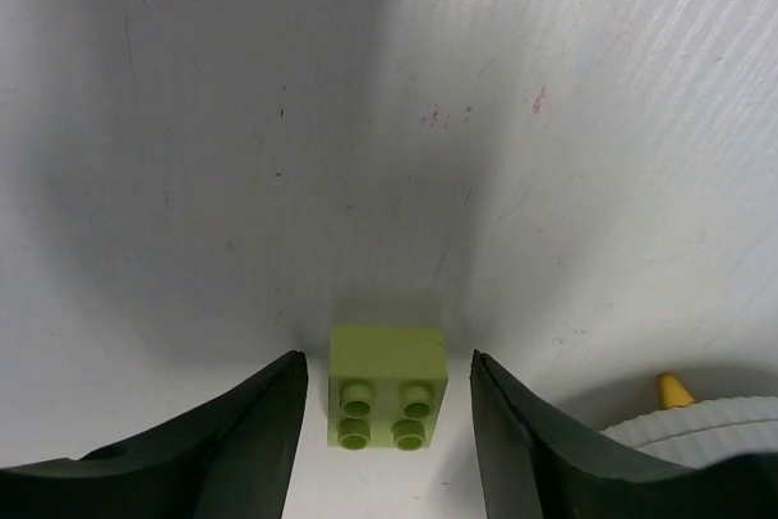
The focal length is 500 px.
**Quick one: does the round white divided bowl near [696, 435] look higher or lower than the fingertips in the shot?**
lower

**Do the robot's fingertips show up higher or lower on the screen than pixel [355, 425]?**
higher

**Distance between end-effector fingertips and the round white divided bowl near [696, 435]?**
9.2 centimetres

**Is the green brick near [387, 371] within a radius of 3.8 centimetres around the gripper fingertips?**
yes

